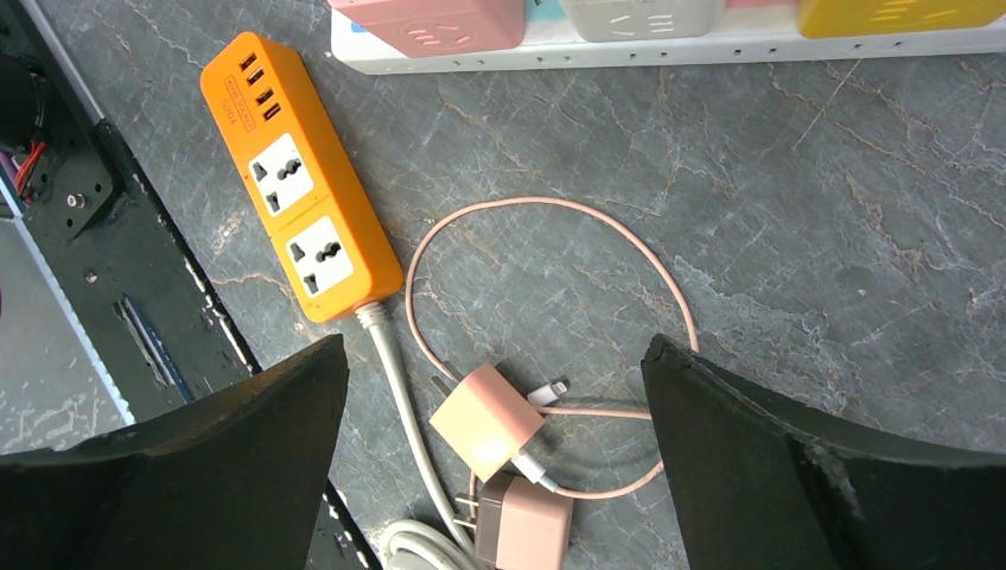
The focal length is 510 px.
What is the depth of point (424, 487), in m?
0.297
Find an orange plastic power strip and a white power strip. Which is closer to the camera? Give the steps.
Orange plastic power strip: pixel (301, 183), depth ≈ 26.8 cm
White power strip: pixel (756, 36), depth ≈ 19.4 cm
Depths: 19.4 < 26.8
Closer to the camera: white power strip
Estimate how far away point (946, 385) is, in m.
0.209
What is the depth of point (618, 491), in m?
0.238
